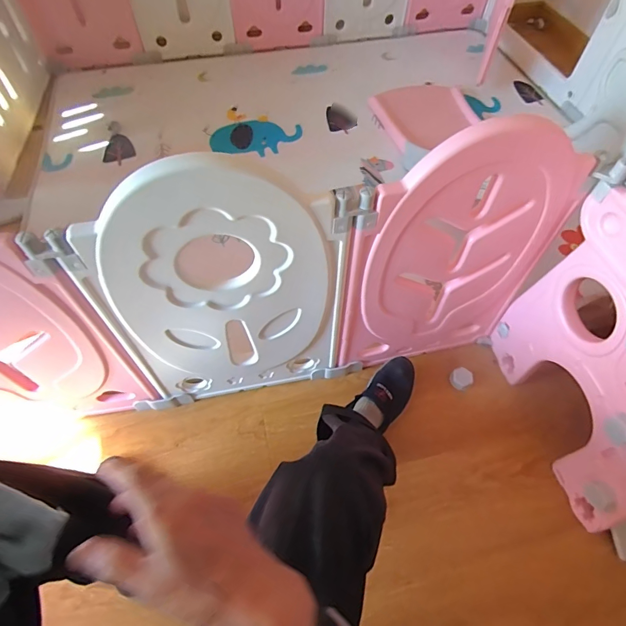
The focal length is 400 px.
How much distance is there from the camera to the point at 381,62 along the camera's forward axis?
5.564 ft

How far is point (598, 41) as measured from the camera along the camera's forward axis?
52.28 inches

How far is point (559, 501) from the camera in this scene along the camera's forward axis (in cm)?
80.7

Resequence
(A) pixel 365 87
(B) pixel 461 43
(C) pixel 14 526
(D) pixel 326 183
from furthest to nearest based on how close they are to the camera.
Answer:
(B) pixel 461 43 > (A) pixel 365 87 > (D) pixel 326 183 > (C) pixel 14 526

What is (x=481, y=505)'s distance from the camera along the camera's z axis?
0.81 metres

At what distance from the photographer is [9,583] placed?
0.32 metres

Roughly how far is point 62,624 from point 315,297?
0.72 metres

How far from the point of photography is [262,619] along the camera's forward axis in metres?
0.26

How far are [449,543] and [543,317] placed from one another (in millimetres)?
477

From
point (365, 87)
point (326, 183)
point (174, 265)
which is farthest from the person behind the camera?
point (365, 87)

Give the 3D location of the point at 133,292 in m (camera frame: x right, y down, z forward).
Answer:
(-0.266, -0.030, 0.591)

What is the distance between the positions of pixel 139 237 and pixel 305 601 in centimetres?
43.3

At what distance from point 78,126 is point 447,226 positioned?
1.36m

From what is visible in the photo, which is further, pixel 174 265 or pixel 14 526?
pixel 174 265

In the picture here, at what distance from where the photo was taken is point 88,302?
604mm

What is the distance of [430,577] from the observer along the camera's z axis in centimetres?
73.6

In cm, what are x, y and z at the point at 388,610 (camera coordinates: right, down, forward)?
(13.4, 52.7, 70.7)

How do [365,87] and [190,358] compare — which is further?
[365,87]

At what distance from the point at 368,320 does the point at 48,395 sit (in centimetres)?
65.1

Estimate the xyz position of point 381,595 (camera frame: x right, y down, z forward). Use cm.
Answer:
(12.3, 51.0, 72.1)

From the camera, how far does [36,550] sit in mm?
322

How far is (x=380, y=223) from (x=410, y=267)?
14.1 centimetres
